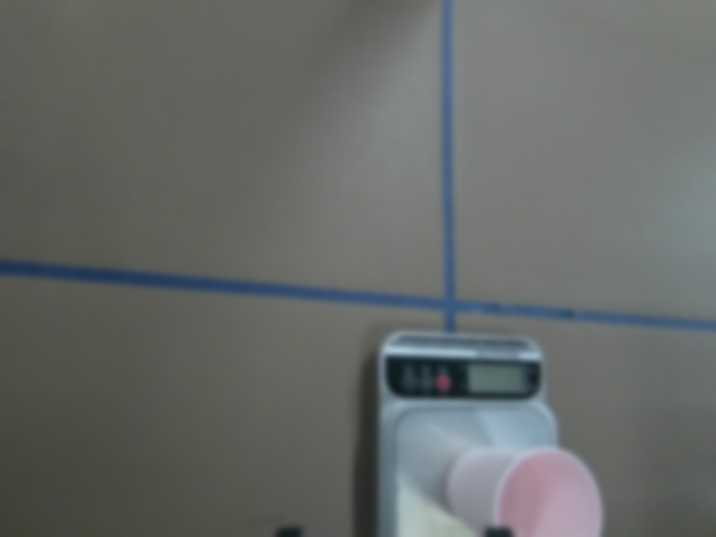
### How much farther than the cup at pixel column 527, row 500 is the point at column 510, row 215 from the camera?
10.9 cm

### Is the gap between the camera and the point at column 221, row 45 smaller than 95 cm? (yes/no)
Yes

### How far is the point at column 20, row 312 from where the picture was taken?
36.0 cm

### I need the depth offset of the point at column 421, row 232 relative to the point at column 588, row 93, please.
-8.4 cm

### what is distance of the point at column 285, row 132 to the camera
44.1 cm

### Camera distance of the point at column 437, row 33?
50.4 cm

